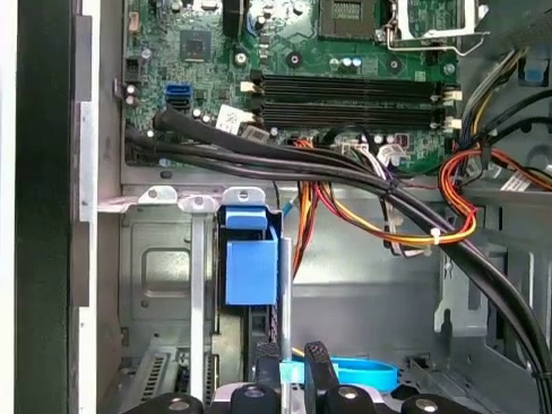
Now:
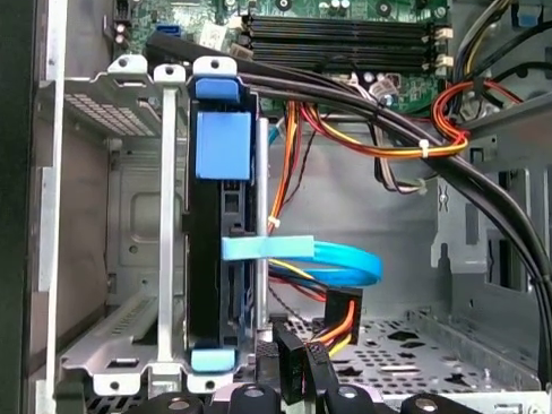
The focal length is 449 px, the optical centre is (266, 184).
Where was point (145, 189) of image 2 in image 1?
[156, 244]
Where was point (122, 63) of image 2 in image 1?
[152, 194]
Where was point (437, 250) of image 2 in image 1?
[440, 316]
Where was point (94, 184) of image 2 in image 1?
[108, 250]
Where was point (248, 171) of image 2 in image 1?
[275, 295]
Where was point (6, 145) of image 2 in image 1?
[44, 294]
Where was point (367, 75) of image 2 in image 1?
[376, 137]
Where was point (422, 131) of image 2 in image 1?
[432, 212]
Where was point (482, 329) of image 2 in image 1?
[479, 387]
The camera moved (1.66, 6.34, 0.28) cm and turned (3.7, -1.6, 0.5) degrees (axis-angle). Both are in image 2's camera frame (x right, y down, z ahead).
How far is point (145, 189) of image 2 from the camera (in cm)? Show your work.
In image 1: (156, 244)
Lens distortion: small
Corrected for the turn = (156, 244) rotated by (-3.7, 1.6, -0.5) degrees = (169, 274)
Shift in y = 274 − 189 = 85 px
Pixels from centre = 274 − 184 = 90 px
Depth = (focal length × move down − pixels from centre × move ahead) / shift = (449 × 6.34 − 90 × 0.28) / 85 = (2846.66 − 25.2) / 85 = 2821.46 / 85 = 33.2 cm
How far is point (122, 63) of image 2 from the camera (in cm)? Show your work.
In image 1: (152, 194)
Lens distortion: small
Corrected for the turn = (152, 194) rotated by (-3.7, 1.6, -0.5) degrees = (165, 224)
Shift in y = 224 − 63 = 161 px
Pixels from centre = 224 − 184 = 40 px
Depth = (focal length × move down − pixels from centre × move ahead) / shift = (449 × 6.34 − 40 × 0.28) / 161 = (2846.66 − 11.2) / 161 = 2835.46 / 161 = 17.6 cm
